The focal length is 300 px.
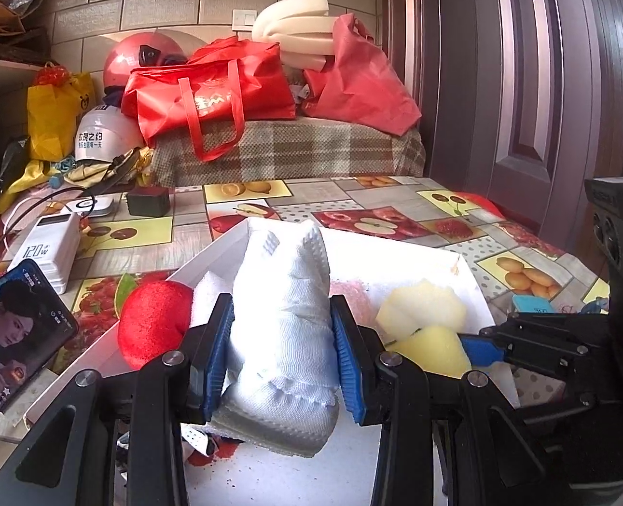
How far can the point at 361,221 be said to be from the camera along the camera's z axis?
45.8cm

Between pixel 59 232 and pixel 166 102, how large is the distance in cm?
41.5

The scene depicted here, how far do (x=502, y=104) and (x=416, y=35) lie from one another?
13.50 inches

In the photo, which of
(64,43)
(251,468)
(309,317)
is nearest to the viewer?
(309,317)

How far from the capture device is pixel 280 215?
1.466 feet

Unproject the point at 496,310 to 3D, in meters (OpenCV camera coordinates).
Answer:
(0.204, 0.066, 0.276)

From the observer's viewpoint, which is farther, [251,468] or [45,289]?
[45,289]

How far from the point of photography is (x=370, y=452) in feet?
0.47

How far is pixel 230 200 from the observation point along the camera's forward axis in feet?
1.61

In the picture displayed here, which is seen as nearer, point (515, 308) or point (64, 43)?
point (515, 308)

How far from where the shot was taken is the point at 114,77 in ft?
1.76

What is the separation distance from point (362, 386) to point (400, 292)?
14.4 cm

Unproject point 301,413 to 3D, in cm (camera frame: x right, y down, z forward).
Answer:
(-0.2, 4.8, 7.9)

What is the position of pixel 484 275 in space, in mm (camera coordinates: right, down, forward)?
(227, 32, 342)

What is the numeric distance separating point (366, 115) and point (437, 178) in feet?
1.05

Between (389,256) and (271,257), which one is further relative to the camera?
(389,256)

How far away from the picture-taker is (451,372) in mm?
122

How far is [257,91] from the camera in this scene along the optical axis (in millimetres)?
585

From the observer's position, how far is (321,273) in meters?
0.11

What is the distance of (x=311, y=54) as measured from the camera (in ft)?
2.26

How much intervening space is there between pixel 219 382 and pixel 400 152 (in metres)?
0.78

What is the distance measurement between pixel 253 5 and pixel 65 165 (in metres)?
0.80

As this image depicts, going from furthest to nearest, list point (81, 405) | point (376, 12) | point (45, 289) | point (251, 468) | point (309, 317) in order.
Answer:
point (376, 12) → point (45, 289) → point (251, 468) → point (309, 317) → point (81, 405)
